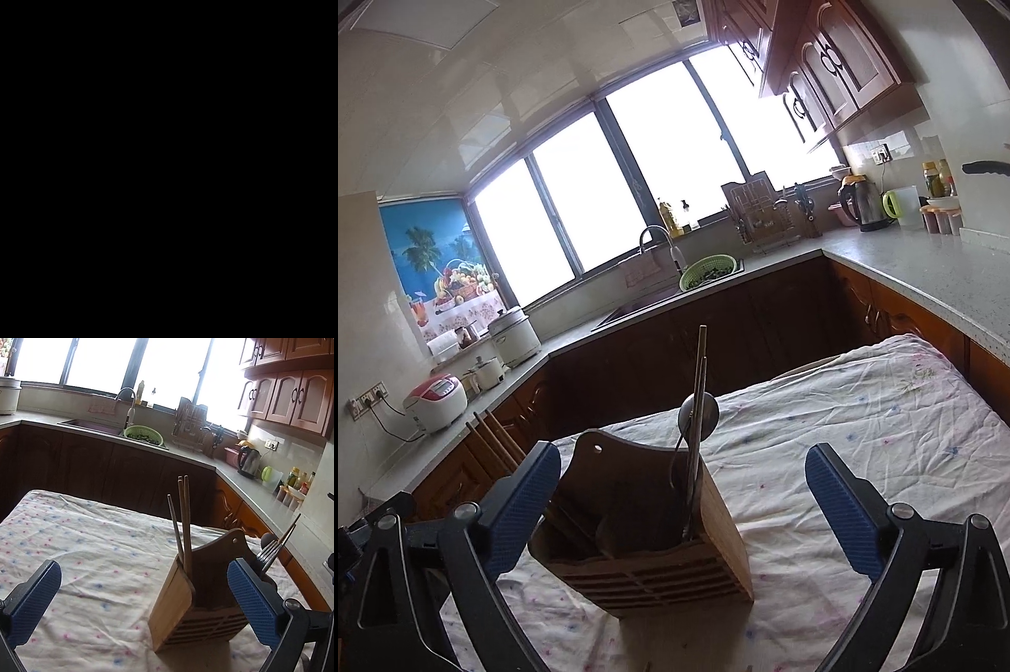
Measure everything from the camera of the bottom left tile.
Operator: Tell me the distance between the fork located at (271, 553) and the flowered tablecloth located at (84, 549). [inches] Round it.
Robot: Roughly 13 inches in a straight line.
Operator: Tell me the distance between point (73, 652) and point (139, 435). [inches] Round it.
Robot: Roughly 62 inches in a straight line.
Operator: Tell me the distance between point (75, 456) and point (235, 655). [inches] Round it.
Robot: Roughly 54 inches in a straight line.
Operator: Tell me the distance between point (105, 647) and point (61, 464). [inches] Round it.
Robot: Roughly 53 inches in a straight line.
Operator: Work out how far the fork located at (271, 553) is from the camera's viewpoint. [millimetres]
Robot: Looks like 284 millimetres.
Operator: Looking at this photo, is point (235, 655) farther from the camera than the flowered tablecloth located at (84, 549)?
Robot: No
